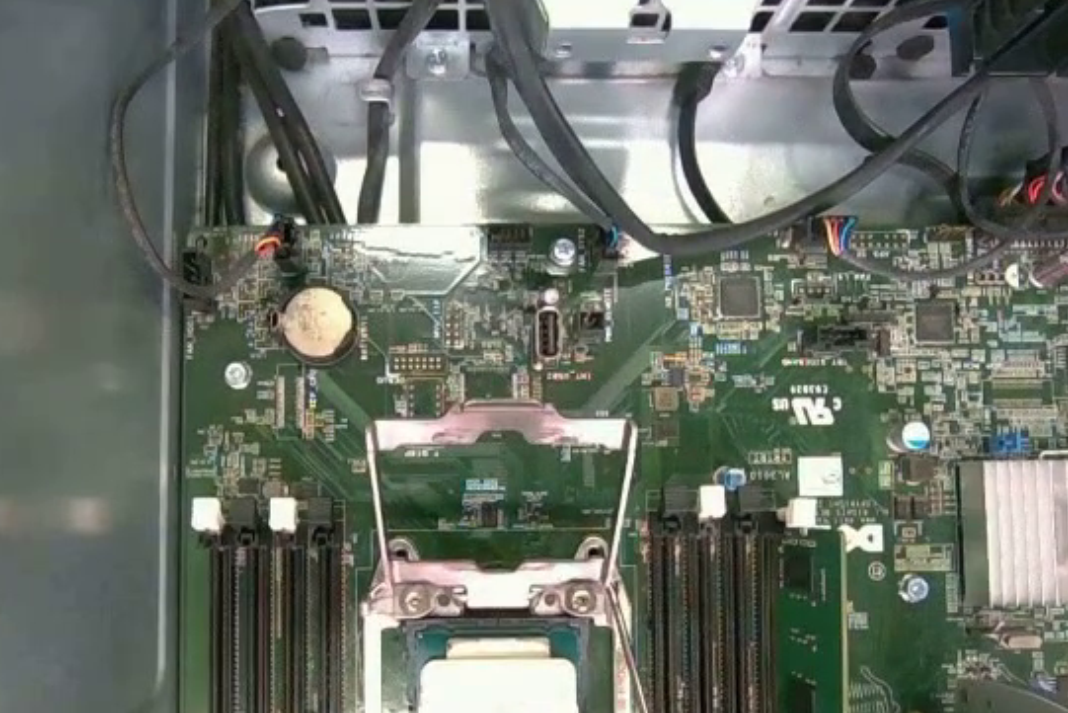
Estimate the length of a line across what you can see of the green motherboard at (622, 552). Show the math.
Real span ≈ 22.7 cm
Edge pixels: (184, 552), (988, 552)
Span in the image = 988 - 184 = 804 px
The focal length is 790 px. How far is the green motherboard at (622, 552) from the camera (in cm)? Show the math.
Depth = focal length * real span / span in the image = 790 * 22.7 / 804 = 22.3 cm
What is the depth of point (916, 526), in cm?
22.7
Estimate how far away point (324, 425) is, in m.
0.226
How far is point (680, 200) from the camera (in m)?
0.245
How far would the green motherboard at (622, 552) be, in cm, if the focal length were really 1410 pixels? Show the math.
Depth = focal length * real span / span in the image = 1410 * 22.7 / 804 = 39.8 cm
